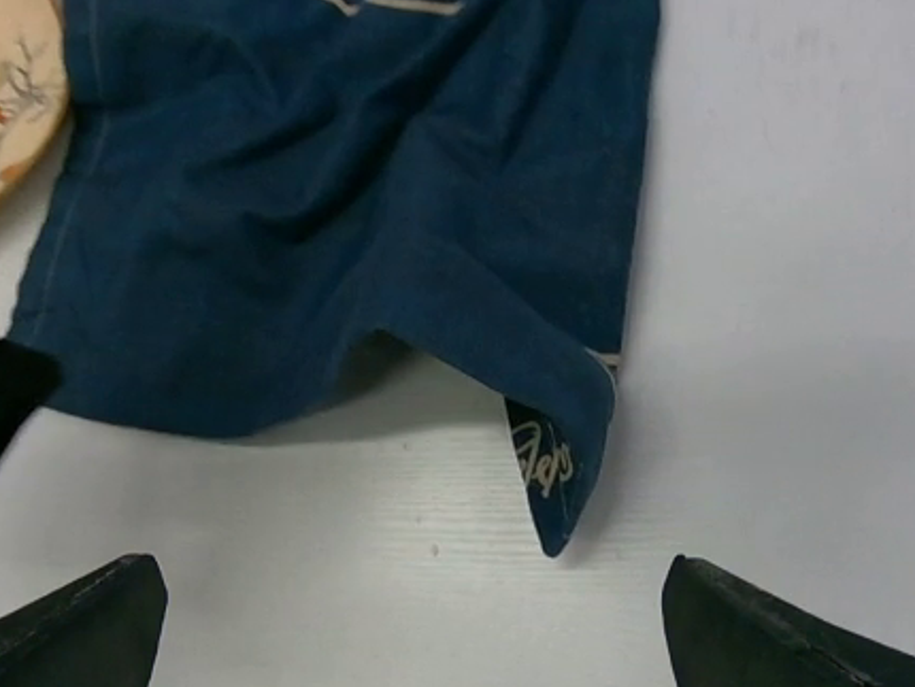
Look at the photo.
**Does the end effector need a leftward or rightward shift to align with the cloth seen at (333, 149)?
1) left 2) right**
1

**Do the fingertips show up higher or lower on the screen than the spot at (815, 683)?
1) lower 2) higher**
2

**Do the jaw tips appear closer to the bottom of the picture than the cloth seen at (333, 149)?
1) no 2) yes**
2

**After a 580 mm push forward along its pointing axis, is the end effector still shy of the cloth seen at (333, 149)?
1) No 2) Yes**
1

